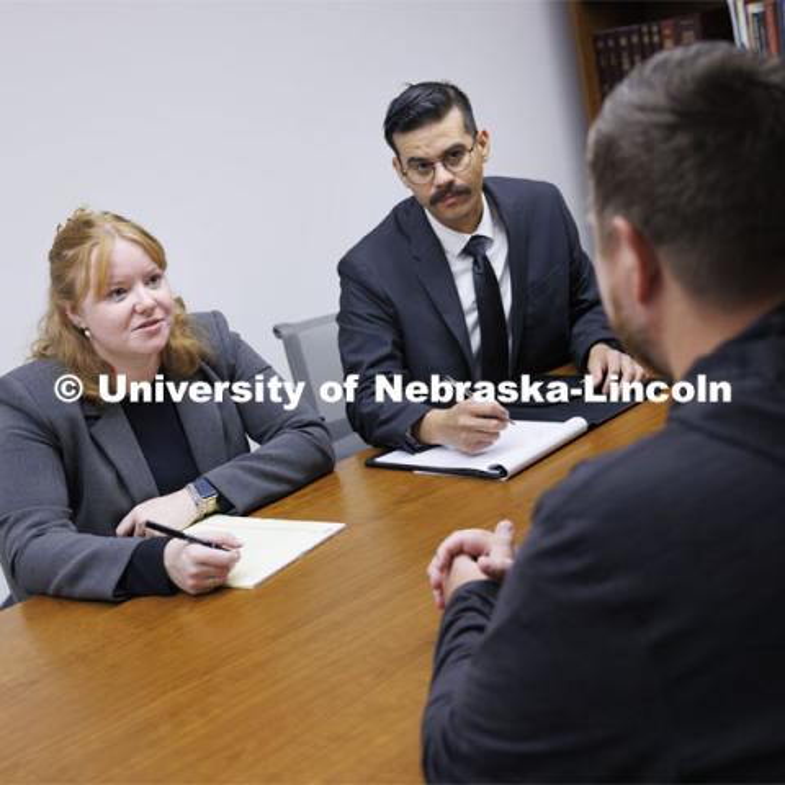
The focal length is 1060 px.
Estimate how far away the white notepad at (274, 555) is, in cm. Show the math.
Endpoints: (188, 529), (330, 538)
Real size ≈ 24.7 cm
Size in the image = √((330 − 188)² + (538 − 529)²) = 142 px
Distance from the camera = focal length × real size / size in the image = 1060 × 24.7 / 142 = 184.4 cm
